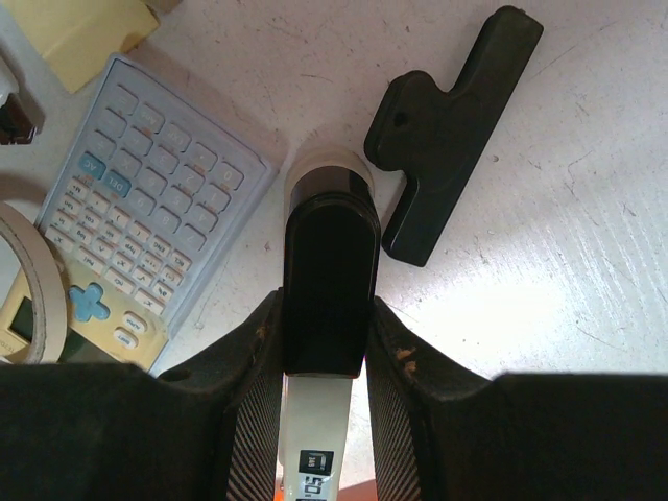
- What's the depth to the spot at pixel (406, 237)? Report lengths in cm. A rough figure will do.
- 17cm
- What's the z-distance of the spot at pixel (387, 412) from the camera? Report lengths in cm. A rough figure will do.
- 10cm
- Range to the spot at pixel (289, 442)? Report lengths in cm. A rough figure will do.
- 15cm
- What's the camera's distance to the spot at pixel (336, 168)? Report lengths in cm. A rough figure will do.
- 14cm
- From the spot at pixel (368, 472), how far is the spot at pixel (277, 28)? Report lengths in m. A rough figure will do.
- 0.21m
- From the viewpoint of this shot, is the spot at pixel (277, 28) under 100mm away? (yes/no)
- no
